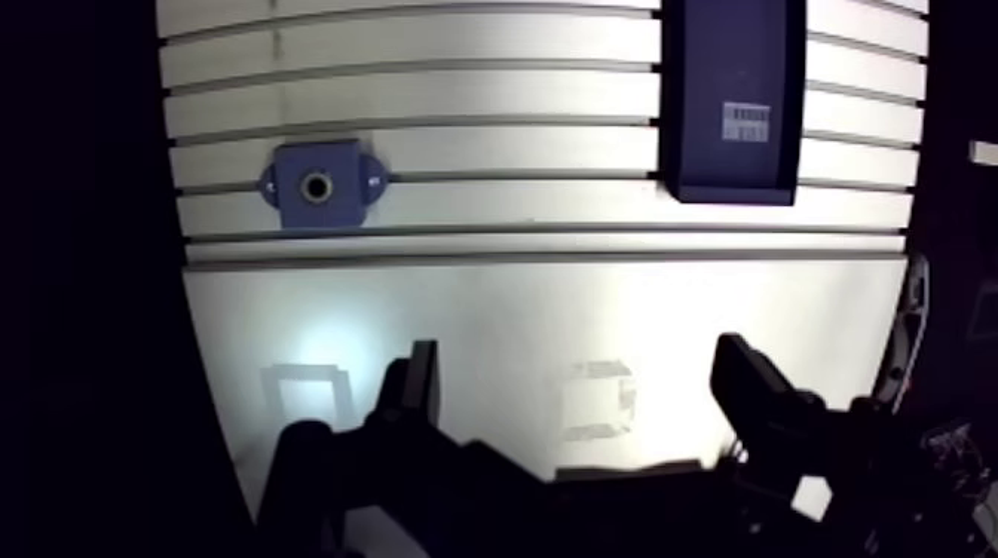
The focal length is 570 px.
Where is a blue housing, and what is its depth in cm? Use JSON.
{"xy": [339, 190], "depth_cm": 48.2}
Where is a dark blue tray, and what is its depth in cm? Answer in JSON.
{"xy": [732, 58], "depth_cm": 45.4}
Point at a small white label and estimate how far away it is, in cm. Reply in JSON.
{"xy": [746, 120], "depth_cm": 47.6}
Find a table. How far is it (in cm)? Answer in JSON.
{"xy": [519, 319], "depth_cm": 54.6}
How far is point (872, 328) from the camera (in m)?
0.556
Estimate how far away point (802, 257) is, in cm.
52.7
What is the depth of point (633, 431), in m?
0.598
